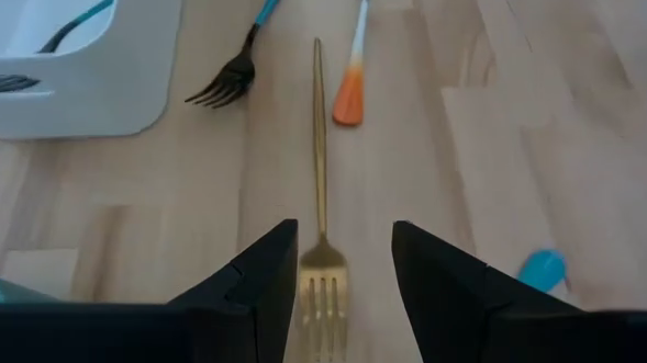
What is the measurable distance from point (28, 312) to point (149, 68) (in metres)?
0.214

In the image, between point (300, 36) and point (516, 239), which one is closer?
point (516, 239)

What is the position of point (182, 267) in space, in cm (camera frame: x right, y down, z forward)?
(-8.0, 4.9, 20.2)

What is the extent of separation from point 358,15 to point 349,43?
1.11 inches

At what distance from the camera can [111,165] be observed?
0.744 feet

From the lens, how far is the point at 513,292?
0.064 m

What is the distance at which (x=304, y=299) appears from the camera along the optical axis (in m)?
0.196

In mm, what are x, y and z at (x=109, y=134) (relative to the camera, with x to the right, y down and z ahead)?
(-142, -31, 231)

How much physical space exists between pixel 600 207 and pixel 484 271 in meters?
0.201

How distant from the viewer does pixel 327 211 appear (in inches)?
8.53

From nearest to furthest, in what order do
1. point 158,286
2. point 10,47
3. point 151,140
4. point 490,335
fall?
point 490,335
point 158,286
point 151,140
point 10,47

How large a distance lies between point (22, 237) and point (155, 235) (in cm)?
7.9

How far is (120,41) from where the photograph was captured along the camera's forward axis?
178 millimetres

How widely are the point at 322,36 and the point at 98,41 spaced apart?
0.514 feet

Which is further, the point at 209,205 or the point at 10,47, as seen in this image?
the point at 10,47

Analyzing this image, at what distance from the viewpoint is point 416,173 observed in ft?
0.745

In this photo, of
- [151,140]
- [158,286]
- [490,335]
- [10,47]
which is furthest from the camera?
[10,47]

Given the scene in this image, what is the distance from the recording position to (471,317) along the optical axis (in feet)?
0.211

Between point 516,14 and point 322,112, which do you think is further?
point 516,14

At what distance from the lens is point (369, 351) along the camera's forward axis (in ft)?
0.610

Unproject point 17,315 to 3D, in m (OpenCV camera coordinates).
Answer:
(-0.030, 0.013, 0.034)

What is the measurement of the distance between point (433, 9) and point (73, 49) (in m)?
0.251

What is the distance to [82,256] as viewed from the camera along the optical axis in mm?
203
